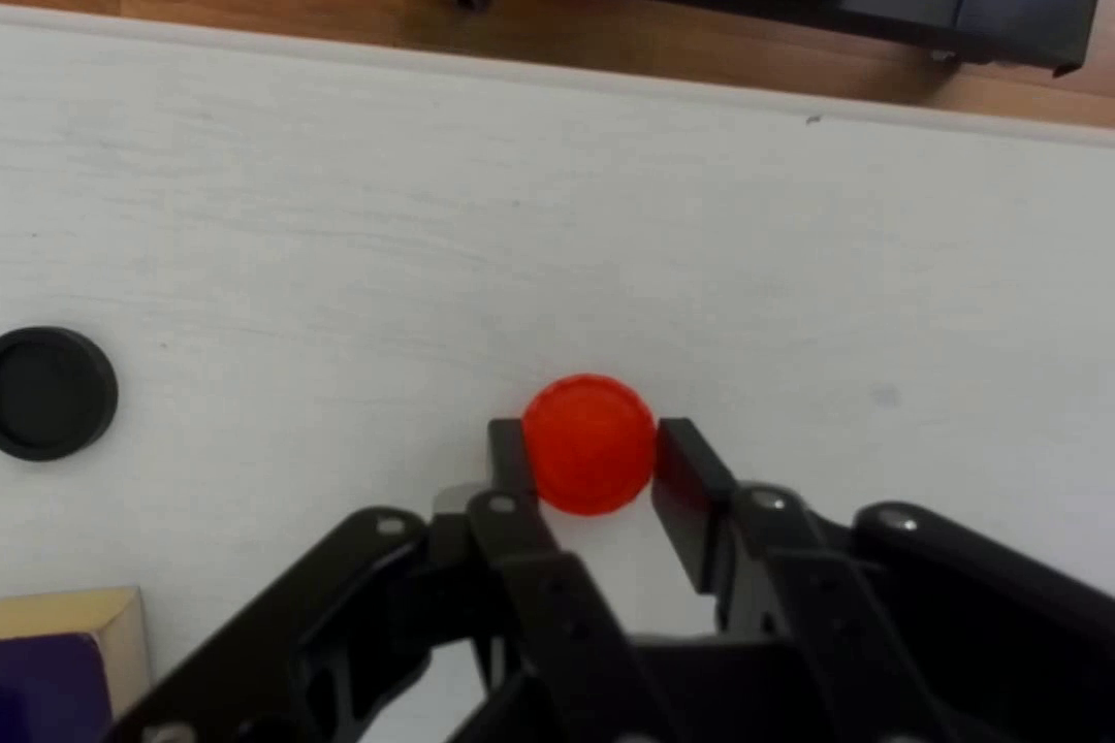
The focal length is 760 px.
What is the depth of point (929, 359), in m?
0.186
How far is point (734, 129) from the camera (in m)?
0.181
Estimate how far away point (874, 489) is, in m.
0.188
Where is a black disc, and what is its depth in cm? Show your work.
Position in the image: (41, 393)
Opposite edges: (43, 326), (43, 461)
Size in the image = 461 - 326 = 135 px
Real size ≈ 3.2 cm
Depth = focal length × real size / size in the image = 760 × 3.2 / 135 = 18.0 cm
